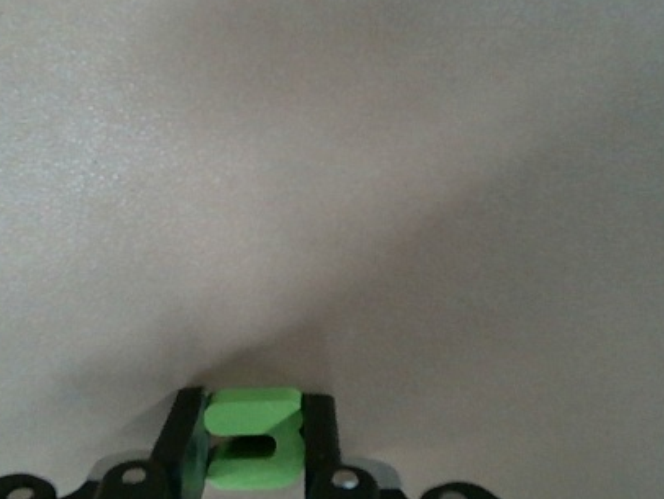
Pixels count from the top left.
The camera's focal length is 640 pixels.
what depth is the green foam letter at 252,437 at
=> Looking through the camera, the green foam letter at 252,437 is about 0.161 meters away.
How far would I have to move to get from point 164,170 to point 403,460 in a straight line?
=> Point 403,460 lies at a distance from point 164,170 of about 0.093 meters.
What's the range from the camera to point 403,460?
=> In this image, the depth of point 403,460 is roughly 0.164 meters.
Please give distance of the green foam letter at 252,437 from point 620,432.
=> distance from the green foam letter at 252,437 to point 620,432 is roughly 0.093 meters
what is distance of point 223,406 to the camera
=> Point 223,406 has a depth from the camera of 0.151 meters.
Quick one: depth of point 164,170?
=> The z-distance from the camera to point 164,170 is 0.143 meters.
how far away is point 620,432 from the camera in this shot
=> The camera depth at point 620,432 is 0.167 meters.
